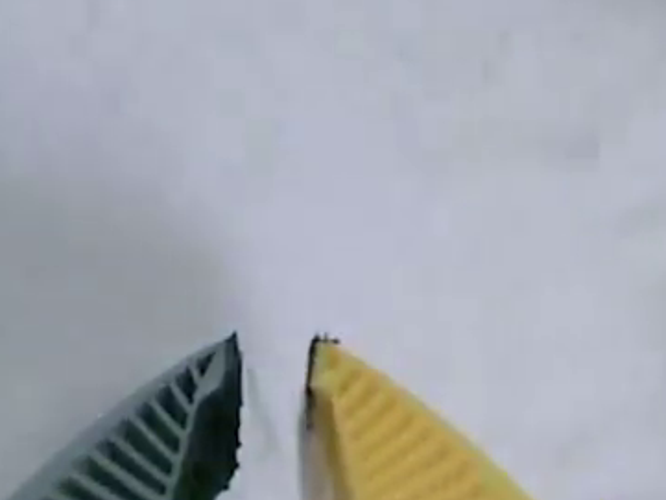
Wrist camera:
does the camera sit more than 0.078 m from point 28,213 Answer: yes
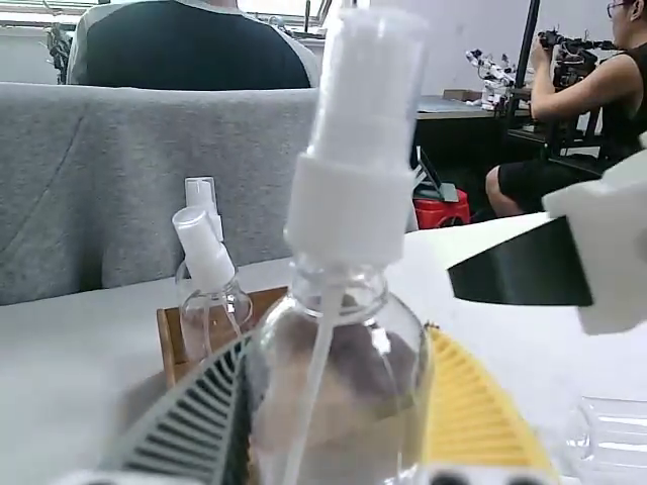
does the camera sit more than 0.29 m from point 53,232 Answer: yes
